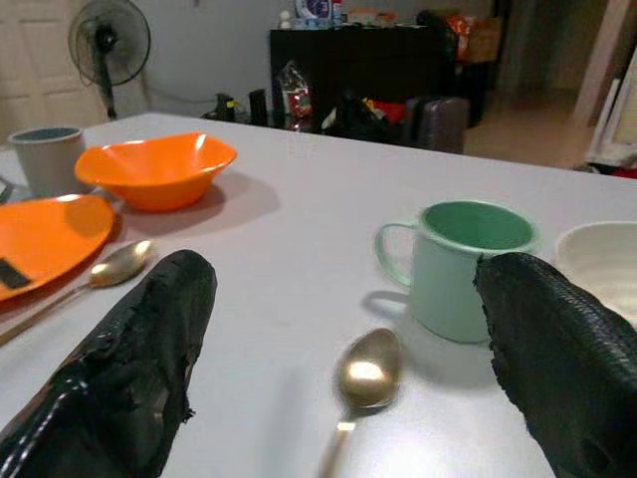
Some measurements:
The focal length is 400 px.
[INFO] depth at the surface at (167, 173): 54cm
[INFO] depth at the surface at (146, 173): 53cm
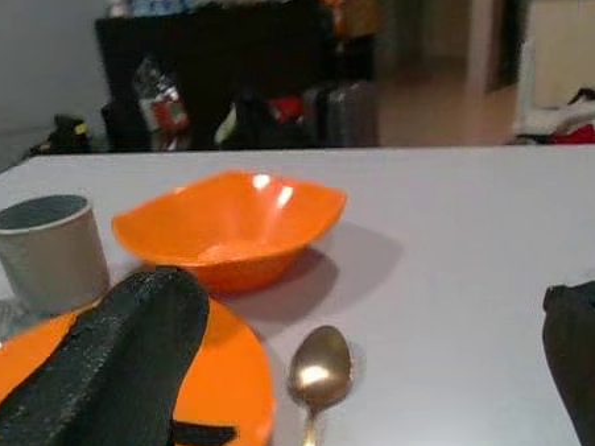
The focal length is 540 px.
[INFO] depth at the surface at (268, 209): 52cm
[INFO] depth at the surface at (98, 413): 6cm
